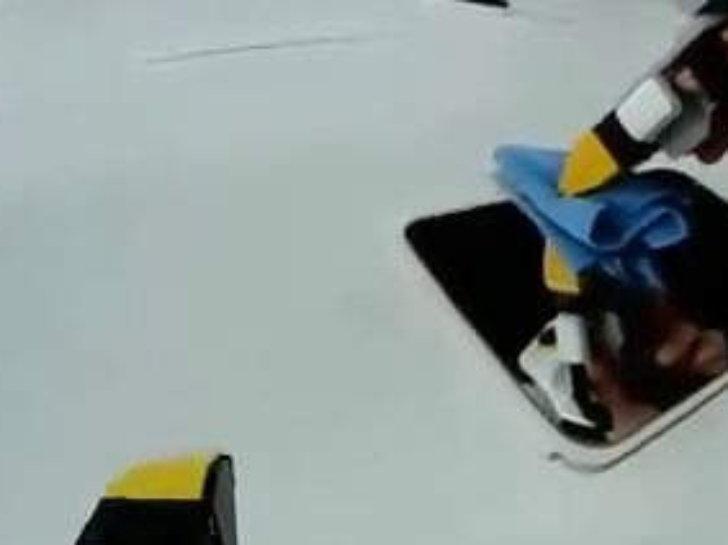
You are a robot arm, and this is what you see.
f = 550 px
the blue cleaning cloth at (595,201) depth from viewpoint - 0.27 m
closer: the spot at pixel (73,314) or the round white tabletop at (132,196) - The spot at pixel (73,314)
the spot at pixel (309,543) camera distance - 0.17 m
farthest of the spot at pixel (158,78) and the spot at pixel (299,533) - The spot at pixel (158,78)
